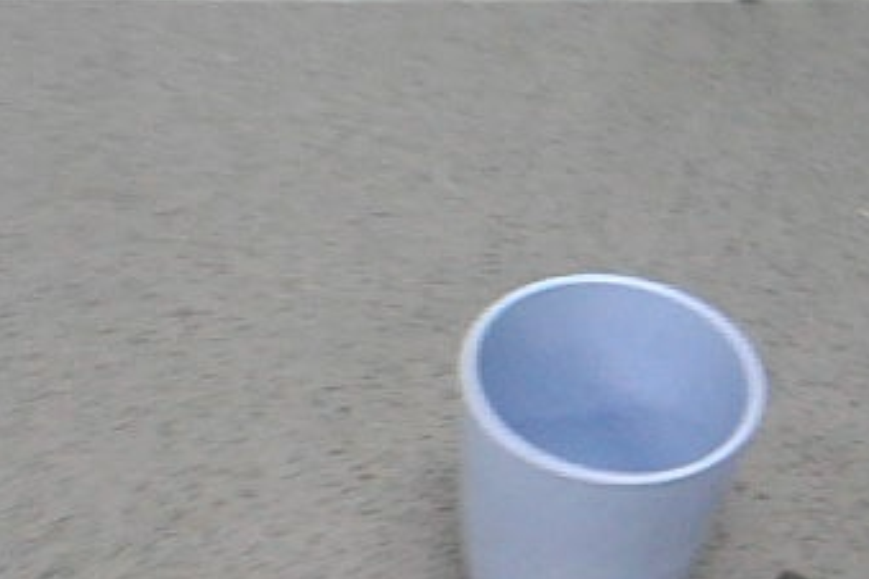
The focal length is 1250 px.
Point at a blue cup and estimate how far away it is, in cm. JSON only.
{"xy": [613, 393], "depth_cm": 37.6}
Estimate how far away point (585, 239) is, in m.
0.539
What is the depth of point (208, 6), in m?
0.652
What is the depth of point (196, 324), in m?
0.485
